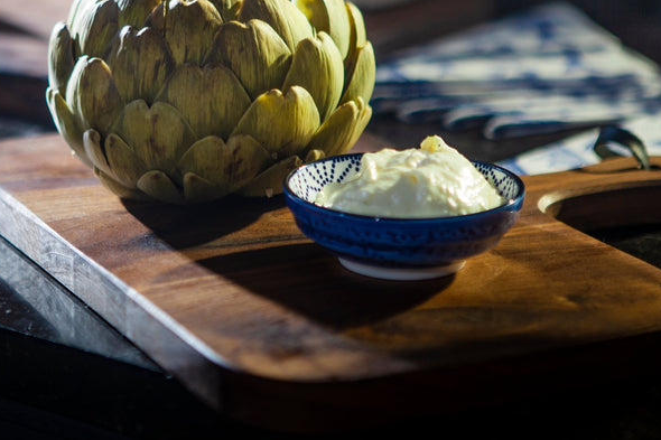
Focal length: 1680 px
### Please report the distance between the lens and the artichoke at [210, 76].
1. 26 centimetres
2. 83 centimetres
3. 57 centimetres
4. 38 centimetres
3

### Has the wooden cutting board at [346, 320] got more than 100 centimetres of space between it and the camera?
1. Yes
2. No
2

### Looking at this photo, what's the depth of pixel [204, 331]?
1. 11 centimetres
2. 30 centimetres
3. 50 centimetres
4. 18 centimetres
3

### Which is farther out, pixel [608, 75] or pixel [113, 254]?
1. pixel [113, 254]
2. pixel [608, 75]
2

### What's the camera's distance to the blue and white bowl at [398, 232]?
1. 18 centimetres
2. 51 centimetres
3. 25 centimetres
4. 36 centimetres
2

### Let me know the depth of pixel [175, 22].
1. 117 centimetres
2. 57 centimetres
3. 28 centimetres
2

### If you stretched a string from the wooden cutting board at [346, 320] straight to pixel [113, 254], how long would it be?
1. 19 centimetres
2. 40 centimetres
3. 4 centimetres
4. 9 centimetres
4

